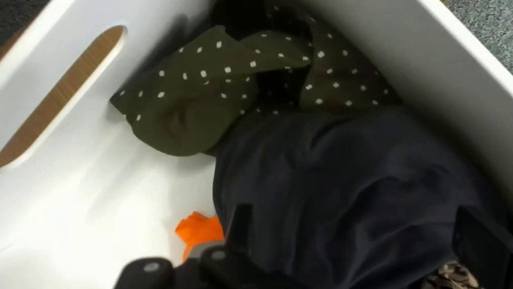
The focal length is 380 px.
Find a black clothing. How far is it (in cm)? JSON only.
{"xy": [344, 183], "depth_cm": 22.2}
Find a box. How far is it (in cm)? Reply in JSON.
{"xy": [497, 97], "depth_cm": 17.0}
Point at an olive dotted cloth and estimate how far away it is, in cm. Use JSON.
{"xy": [242, 77], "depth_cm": 23.1}
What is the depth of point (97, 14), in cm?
16.2
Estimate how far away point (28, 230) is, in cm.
28.9
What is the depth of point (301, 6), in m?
0.251
